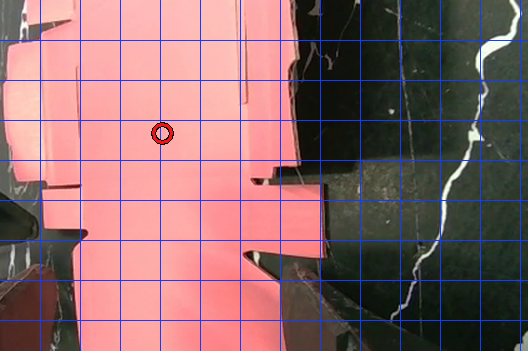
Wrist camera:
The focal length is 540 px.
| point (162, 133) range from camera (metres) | 0.201 |
